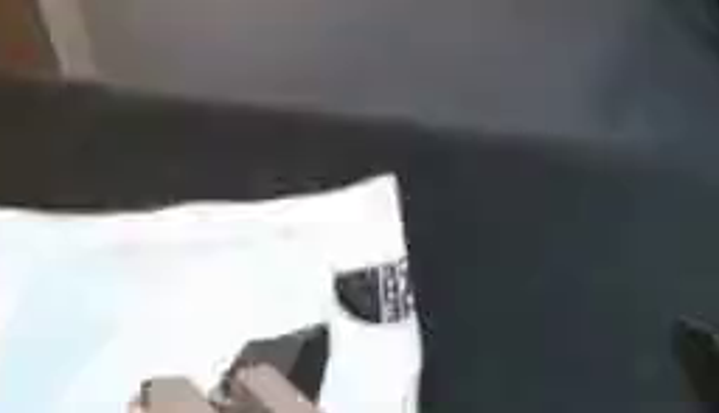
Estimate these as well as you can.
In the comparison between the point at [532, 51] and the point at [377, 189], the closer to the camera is the point at [377, 189].
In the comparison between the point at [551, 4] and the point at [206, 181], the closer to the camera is the point at [206, 181].
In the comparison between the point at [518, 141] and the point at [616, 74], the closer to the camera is the point at [518, 141].
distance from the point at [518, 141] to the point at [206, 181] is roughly 12.8cm
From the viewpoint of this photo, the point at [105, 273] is 33.6cm away.
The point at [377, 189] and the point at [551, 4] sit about 189.6cm from each other.
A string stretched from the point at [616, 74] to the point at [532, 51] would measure 19.7cm.
